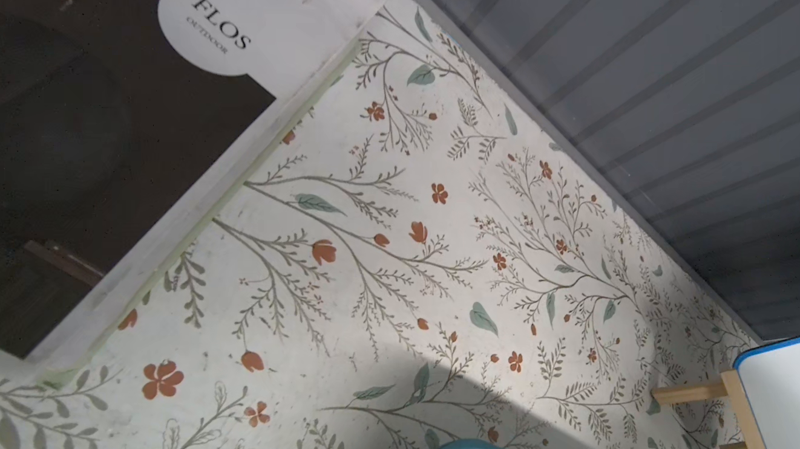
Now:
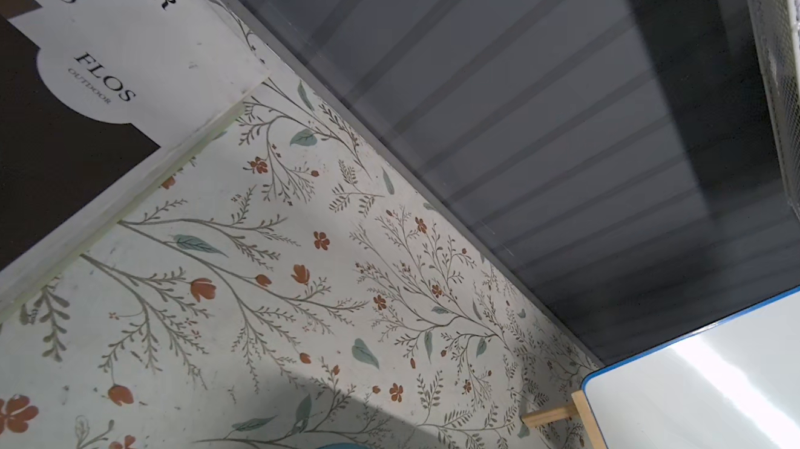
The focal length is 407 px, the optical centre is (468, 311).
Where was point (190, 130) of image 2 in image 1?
[305, 76]
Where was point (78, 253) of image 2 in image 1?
[210, 218]
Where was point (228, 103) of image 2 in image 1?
[342, 41]
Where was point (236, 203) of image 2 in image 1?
[354, 156]
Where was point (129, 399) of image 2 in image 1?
[260, 365]
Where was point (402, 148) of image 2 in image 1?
[527, 79]
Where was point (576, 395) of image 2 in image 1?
[726, 375]
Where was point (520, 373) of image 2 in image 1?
[653, 340]
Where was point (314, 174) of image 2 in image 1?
[432, 117]
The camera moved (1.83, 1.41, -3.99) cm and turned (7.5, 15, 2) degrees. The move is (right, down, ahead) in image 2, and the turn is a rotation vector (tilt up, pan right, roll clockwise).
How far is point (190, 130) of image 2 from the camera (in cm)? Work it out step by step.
Match in image 1: (305, 76)
Lens distortion: small, but non-square pixels can throw off triangulation
Estimated depth ≈ 24.0 cm
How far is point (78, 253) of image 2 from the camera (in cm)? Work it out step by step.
Match in image 1: (210, 218)
Lens distortion: small
With the camera's turn undone = (210, 218) rotated by (-7.5, -15, -2) degrees = (32, 270)
Shift in x = 32 - 78 = -46 px
Pixels from centre = 32 - 468 = -436 px
Depth = (focal length · move right - pixels from centre · move ahead) / shift = (407 · 1.83 - (-436) · (-3.99)) / (-46) = (744.81 - 1739.64) / (-46) = -994.83 / (-46) = 21.6 cm
